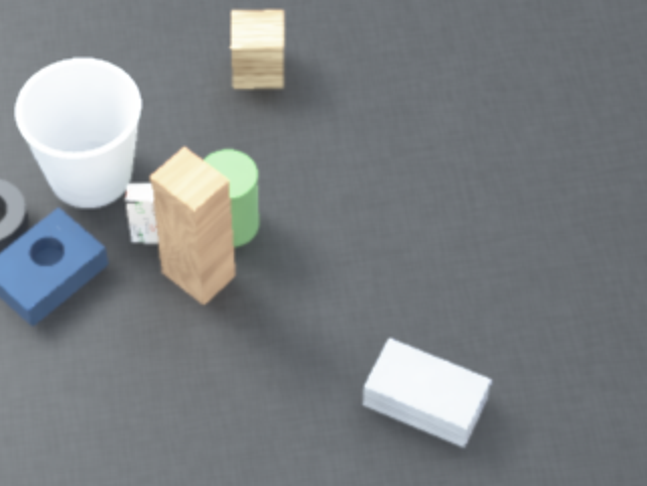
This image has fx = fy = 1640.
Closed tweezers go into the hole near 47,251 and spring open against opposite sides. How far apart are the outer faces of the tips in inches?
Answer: 1.0
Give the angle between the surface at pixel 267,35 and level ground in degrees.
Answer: 0
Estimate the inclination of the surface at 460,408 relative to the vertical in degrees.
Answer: 89
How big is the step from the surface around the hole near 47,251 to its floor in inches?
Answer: 0.6
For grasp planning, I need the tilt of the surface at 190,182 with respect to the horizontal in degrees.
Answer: 0
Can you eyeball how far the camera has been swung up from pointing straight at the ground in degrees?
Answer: 33
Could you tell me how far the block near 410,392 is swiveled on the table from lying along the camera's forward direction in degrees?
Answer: 66
